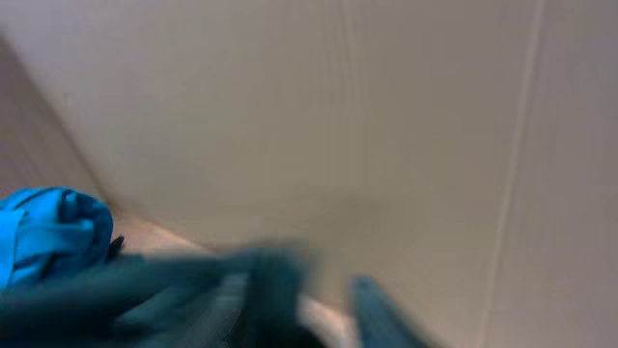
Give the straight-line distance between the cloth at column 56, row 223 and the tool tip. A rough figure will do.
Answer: About 0.41 m
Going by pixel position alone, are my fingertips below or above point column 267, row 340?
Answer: Above
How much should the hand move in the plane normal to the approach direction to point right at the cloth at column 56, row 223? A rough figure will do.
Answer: 0.30 m to the left; 0.14 m down
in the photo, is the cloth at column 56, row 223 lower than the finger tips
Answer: No
